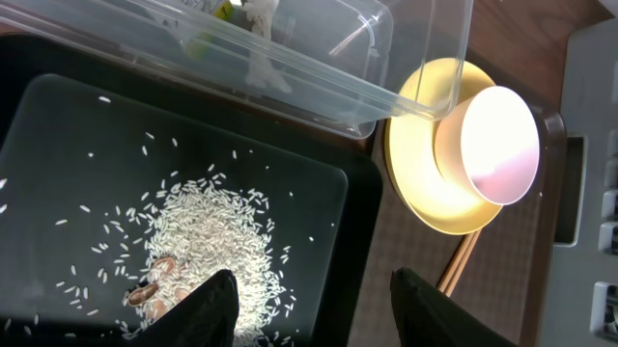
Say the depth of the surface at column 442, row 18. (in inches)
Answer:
9.3 inches
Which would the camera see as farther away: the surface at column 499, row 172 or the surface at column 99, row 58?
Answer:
the surface at column 499, row 172
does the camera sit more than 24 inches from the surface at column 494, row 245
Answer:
no
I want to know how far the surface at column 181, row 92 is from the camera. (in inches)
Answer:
8.5 inches
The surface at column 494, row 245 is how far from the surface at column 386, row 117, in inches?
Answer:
9.8 inches
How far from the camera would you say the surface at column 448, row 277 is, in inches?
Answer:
13.4 inches
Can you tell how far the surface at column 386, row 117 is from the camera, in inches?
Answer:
9.4 inches
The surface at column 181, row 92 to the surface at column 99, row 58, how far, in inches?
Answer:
1.9 inches
